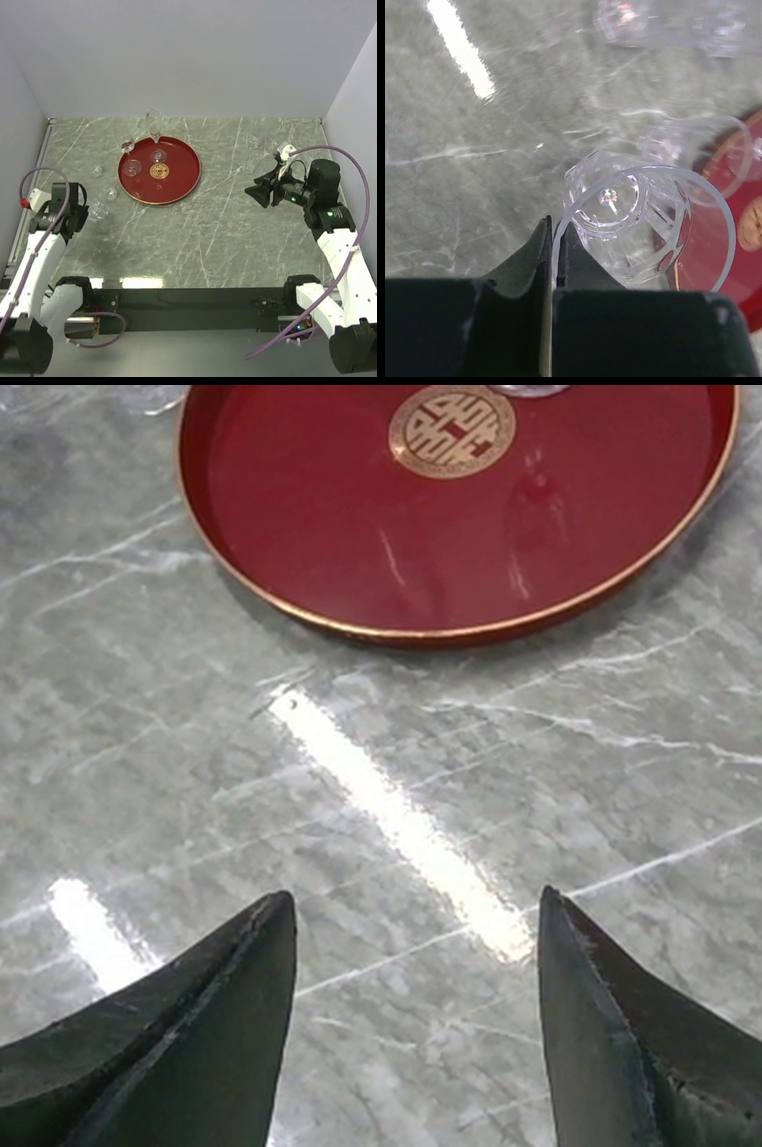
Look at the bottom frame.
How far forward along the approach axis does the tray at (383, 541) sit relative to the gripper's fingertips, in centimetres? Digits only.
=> 32.4
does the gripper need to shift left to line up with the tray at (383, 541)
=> yep
